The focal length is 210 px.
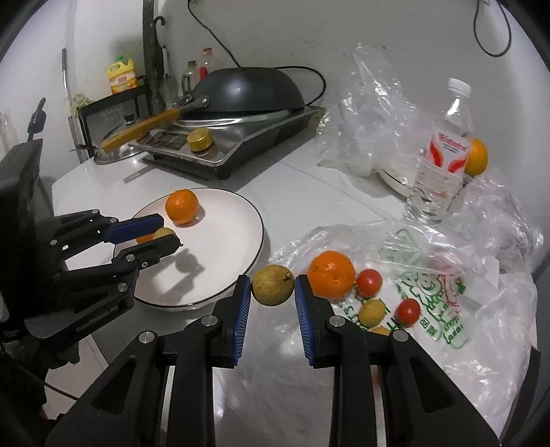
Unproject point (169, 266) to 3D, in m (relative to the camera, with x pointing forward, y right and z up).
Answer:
(0.211, -0.113, -0.046)

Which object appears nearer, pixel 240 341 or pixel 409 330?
pixel 240 341

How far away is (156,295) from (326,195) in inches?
10.89

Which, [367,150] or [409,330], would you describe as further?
[367,150]

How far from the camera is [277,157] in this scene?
427 mm

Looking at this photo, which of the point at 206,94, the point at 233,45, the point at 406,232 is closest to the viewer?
the point at 406,232

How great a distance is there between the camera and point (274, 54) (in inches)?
20.17

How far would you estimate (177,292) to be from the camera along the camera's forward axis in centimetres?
18.6

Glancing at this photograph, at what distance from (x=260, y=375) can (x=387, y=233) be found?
0.611 feet

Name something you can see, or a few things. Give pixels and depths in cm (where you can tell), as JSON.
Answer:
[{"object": "brownish-green fruit", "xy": [272, 285], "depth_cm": 11.4}, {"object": "plastic bag", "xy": [447, 309]}]

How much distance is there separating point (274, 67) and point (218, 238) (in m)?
0.59

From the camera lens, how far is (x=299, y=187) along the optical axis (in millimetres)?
343

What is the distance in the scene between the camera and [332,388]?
126 mm

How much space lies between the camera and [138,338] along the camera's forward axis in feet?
0.20

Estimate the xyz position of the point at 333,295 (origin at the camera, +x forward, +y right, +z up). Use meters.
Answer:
(0.172, 0.053, -0.062)

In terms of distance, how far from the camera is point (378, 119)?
0.767 feet

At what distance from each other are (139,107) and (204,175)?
97.8cm

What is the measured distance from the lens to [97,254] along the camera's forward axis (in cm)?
22.1
